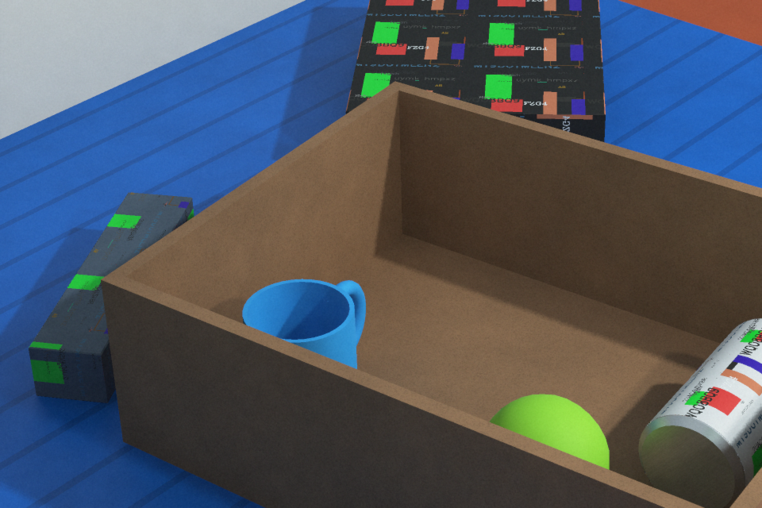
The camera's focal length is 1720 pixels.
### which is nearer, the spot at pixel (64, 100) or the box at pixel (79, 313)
box at pixel (79, 313)

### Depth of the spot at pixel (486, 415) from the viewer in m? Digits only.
1.069

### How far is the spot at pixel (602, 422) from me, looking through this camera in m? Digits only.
1.059

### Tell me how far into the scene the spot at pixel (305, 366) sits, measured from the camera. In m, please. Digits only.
0.924

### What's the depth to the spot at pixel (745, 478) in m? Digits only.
0.953

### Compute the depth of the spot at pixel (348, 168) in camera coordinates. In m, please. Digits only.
1.165

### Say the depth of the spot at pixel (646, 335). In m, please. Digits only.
1.136

